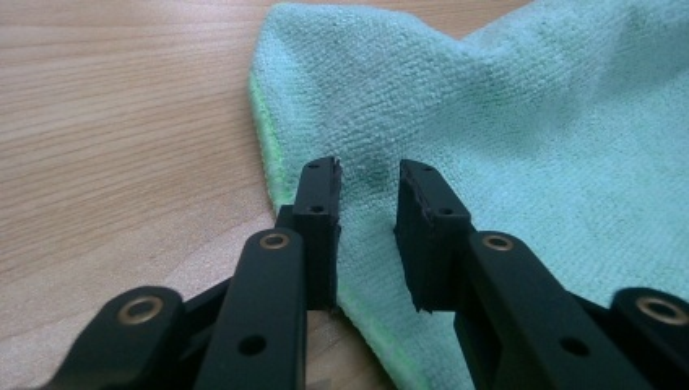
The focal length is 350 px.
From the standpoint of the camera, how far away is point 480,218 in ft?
0.358

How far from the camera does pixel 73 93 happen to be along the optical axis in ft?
0.384

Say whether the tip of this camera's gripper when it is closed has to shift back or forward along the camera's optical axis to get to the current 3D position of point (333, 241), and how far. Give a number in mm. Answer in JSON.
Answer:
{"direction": "back", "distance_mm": 34}

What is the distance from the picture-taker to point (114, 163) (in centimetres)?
10.8

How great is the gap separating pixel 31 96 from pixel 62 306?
0.236 feet

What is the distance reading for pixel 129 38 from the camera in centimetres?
13.2

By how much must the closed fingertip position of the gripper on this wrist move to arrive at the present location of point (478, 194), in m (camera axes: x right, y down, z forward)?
(0.034, -0.002, 0.003)

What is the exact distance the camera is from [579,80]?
135 mm

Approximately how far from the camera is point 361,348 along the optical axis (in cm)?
9.3

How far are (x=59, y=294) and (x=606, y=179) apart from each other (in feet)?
0.595

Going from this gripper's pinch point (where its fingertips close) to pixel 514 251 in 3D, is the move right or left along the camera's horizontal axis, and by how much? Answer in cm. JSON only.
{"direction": "right", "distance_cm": 2.4}

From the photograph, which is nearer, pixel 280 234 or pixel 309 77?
pixel 280 234

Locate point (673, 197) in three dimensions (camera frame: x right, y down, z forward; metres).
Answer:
(0.128, 0.001, 0.136)

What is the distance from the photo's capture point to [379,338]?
86 mm

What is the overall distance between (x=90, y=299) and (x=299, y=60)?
0.094m

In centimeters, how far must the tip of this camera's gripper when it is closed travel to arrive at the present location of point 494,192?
4.1

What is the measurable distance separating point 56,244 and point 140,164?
0.101 feet

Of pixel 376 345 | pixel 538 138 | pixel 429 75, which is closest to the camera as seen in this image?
pixel 376 345

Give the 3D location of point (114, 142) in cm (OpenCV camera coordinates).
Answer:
(-7.3, -1.7, 11.2)

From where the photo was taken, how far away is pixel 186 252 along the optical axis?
10.0cm

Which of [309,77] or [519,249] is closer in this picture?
[519,249]

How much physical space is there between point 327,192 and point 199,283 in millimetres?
46

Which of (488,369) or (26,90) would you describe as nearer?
(488,369)

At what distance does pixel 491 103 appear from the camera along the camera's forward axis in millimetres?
119

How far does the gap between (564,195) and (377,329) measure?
8.6 cm

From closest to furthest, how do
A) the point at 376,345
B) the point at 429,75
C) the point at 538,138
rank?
the point at 376,345 < the point at 429,75 < the point at 538,138

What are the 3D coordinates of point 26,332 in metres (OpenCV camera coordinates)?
(-0.077, 0.033, 0.084)
